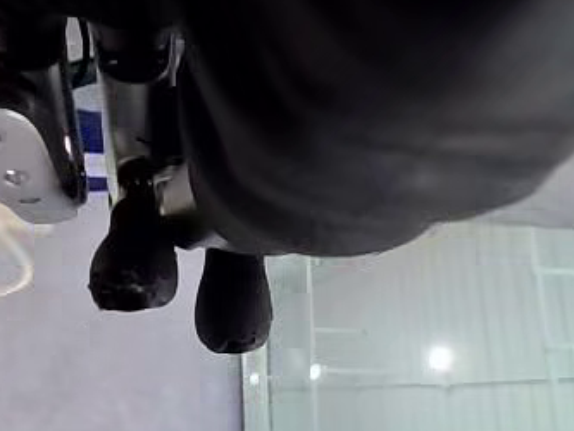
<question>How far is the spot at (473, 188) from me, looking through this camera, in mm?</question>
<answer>68 mm</answer>
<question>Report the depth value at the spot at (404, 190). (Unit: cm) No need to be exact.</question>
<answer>7 cm</answer>
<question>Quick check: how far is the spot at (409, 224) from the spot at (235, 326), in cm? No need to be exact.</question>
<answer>5 cm</answer>
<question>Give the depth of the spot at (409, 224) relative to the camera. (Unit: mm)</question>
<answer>74 mm</answer>
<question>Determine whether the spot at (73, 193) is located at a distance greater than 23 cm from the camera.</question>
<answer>No</answer>
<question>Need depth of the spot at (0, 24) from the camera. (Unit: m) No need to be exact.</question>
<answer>0.07 m</answer>
